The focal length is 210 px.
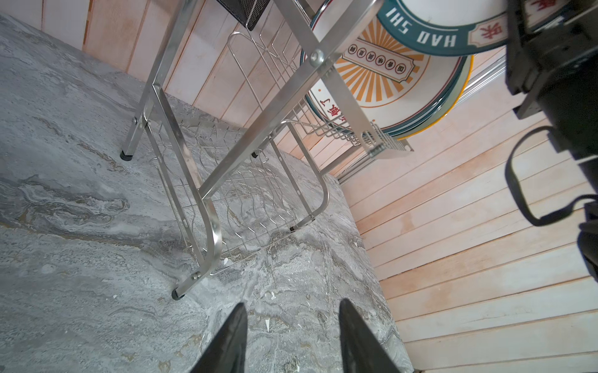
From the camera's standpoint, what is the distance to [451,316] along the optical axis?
0.66 metres

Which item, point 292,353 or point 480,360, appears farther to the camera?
point 480,360

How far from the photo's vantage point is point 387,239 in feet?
2.67

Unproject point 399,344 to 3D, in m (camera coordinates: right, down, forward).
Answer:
(0.324, 0.443, 0.642)

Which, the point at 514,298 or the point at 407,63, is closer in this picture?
the point at 407,63

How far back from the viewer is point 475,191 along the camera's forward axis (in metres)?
0.67

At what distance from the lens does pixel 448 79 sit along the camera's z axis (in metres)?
0.23

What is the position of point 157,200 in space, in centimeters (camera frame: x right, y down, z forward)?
(-22.4, 1.5, 34.3)

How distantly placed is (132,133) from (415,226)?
844 mm

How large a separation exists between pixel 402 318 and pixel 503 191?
499mm

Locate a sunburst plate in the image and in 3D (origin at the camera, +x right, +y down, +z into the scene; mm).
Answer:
(381,74), at (111, -137, 264)

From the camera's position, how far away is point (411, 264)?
749mm

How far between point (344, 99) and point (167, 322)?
32.8 cm

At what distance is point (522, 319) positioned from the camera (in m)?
0.56

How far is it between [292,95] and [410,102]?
17.4 centimetres

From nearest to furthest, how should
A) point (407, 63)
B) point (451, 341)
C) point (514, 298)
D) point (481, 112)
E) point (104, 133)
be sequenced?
point (407, 63) < point (104, 133) < point (514, 298) < point (451, 341) < point (481, 112)

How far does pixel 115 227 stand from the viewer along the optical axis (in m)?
0.29

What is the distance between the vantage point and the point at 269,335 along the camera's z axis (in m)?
0.37

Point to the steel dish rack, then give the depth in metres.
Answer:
(182, 145), 0.245 metres
